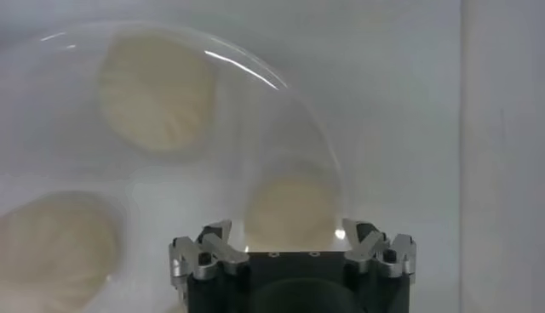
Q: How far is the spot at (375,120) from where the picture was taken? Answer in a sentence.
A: In camera coordinates, the spot at (375,120) has a depth of 28.5 cm.
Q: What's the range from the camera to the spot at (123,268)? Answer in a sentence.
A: The depth of the spot at (123,268) is 21.2 cm.
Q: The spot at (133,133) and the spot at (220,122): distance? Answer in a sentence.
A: Measured in 3D, the distance from the spot at (133,133) to the spot at (220,122) is 6.7 cm.
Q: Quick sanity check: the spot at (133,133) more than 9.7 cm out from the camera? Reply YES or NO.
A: YES
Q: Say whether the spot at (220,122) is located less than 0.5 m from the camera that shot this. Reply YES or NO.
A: YES
